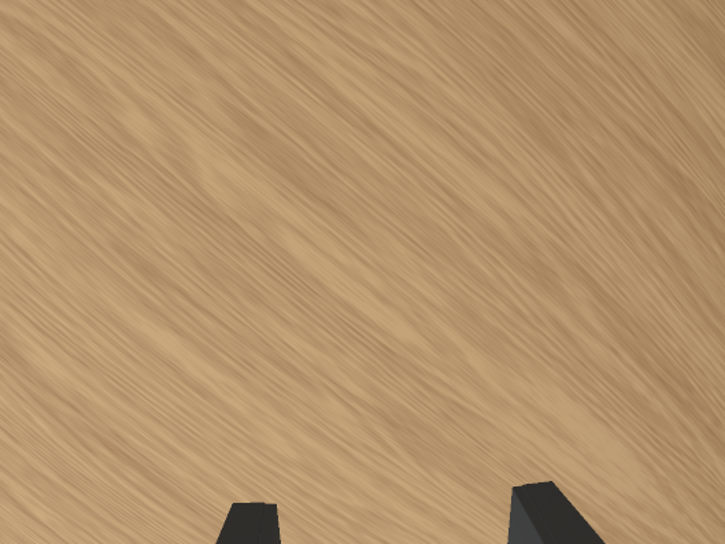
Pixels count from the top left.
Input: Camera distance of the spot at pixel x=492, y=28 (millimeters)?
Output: 177 mm
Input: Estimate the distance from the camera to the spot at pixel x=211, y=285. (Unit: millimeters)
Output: 188 mm
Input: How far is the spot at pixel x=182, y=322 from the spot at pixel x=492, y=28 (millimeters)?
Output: 138 mm
